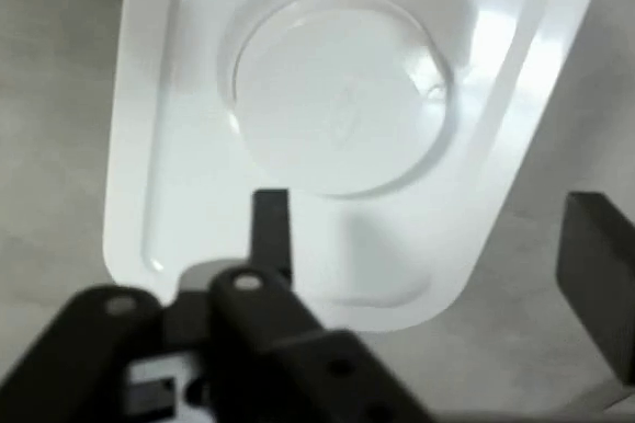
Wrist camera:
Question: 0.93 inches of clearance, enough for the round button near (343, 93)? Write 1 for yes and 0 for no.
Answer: 0

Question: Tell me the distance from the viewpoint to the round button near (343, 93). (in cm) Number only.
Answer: 19.3

